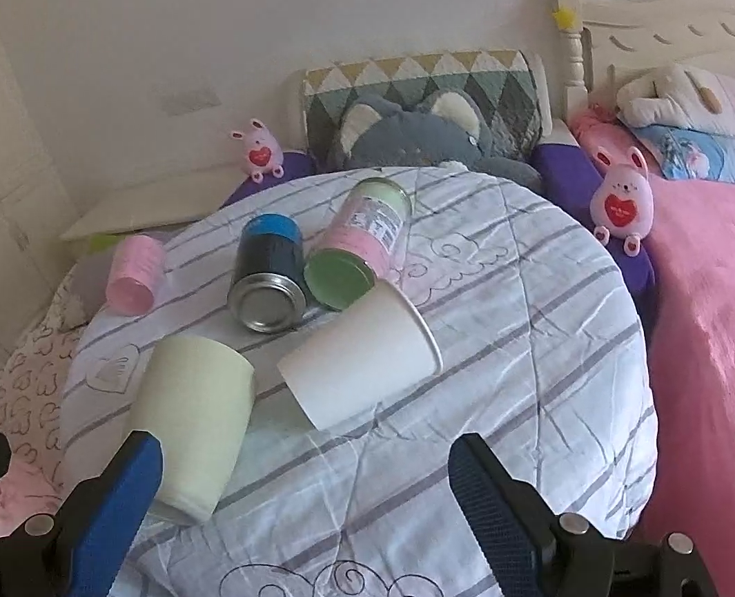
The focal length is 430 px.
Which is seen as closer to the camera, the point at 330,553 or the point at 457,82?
the point at 330,553

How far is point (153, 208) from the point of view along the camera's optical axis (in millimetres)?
1426

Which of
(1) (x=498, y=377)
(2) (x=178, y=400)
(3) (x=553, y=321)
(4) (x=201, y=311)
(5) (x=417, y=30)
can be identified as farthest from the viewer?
(5) (x=417, y=30)

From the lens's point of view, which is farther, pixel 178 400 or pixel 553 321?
pixel 553 321

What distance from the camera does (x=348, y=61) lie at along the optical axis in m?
1.228

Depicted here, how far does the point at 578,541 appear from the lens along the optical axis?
0.219 ft

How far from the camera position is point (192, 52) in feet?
4.204

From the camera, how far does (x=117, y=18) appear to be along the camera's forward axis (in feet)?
3.917

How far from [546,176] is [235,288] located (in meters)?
0.788

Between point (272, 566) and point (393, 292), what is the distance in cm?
17.8

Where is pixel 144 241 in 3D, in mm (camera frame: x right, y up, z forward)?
(-246, 68, 427)

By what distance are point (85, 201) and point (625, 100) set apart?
2347 millimetres

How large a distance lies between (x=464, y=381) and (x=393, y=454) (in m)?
0.073

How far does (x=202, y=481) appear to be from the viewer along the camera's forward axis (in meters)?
0.210

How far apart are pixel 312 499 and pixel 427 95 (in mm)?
1086

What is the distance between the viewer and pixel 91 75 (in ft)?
4.494

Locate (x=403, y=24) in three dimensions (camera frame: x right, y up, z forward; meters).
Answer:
(0.141, 0.842, 1.116)

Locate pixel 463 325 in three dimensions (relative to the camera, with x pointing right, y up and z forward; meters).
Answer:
(0.076, -0.020, 0.331)

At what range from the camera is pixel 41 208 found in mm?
1640

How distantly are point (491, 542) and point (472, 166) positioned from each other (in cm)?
101.5

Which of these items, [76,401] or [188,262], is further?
[188,262]

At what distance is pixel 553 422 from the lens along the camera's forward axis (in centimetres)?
24.6

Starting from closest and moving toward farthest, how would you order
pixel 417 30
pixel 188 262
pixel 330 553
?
1. pixel 330 553
2. pixel 188 262
3. pixel 417 30
